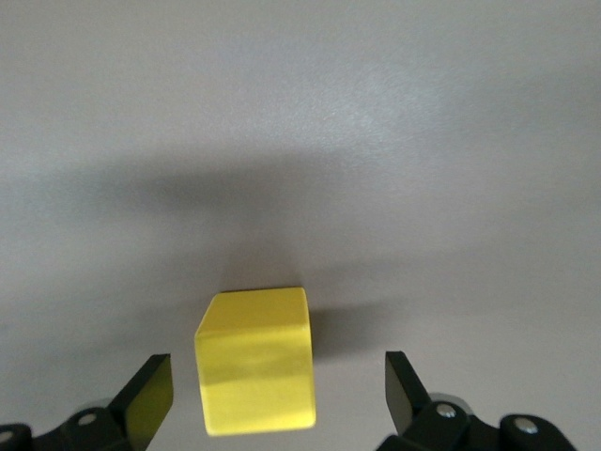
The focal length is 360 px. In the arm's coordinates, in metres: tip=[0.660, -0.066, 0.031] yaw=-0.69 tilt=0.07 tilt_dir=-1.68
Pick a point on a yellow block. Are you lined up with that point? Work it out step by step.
Yellow block: at (254, 334)
Going straight down, the gripper lands at: (278, 359)
Gap right in the image ≈ -0.011 m
Gap up in the image ≈ 0.015 m
Image right, in the arm's axes = (cos(yaw), sin(yaw)) = (cos(-0.69), sin(-0.69)) = (0.771, -0.637)
Image up, in the arm's axes = (-sin(yaw), cos(yaw)) = (0.637, 0.771)
Move = gap right × image right + gap up × image up = -0.011 × (0.771, -0.637) + 0.015 × (0.637, 0.771) = (0.001, 0.019) m
Goal = tip + move = (0.660, -0.066) + (0.001, 0.019) = (0.661, -0.047) m
Distance to move = √(0.001² + 0.019²) = 0.019 m
Lined up (within 0.02 m)? 0.019 < 0.02, so yes
